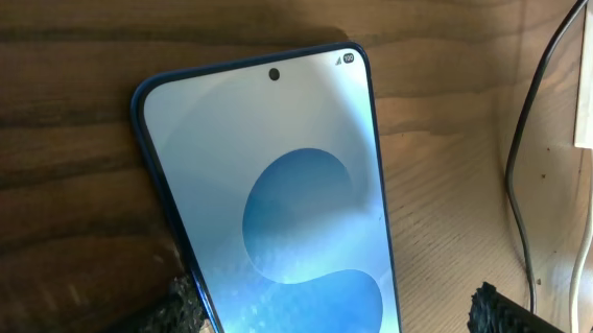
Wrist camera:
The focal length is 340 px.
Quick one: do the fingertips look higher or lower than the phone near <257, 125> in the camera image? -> lower
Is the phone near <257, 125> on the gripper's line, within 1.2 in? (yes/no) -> no
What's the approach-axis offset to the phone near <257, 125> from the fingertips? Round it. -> about 2 cm
